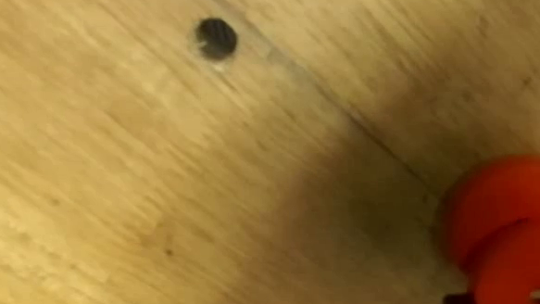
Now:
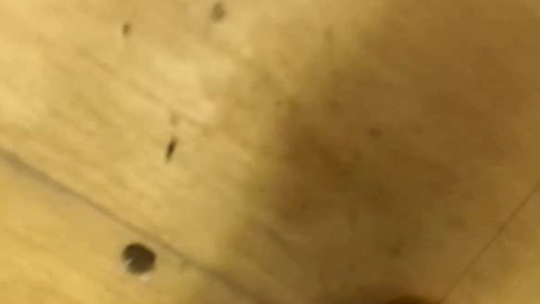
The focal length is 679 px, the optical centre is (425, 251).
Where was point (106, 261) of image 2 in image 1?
[177, 36]
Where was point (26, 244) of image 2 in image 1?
out of view
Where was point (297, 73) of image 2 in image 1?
out of view
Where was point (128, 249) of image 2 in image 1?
[205, 25]
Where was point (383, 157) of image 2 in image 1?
out of view
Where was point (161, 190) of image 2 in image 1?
out of view
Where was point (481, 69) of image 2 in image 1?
out of view
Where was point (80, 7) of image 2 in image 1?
out of view
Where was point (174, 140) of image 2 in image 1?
out of view
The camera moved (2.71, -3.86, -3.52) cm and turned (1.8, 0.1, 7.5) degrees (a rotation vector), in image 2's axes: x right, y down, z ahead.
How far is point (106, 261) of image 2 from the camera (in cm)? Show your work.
In image 1: (177, 36)
Lens distortion: small
Corrected for the turn = (177, 36) rotated by (-1.8, -0.1, -7.5) degrees = (153, 93)
Shift in y = 93 − 261 = -168 px
Pixels from centre = 93 − 251 = -158 px
Depth = (focal length × move down − pixels from centre × move ahead) / shift = (679 × (-3.86) − (-158) × (-3.52)) / (-168) = (-2620.94 − 556.16) / (-168) = -3177.1 / (-168) = 18.9 cm
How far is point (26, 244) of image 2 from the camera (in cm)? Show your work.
In image 1: out of view, so can't triangulate
Depth ≈ 18.5 cm
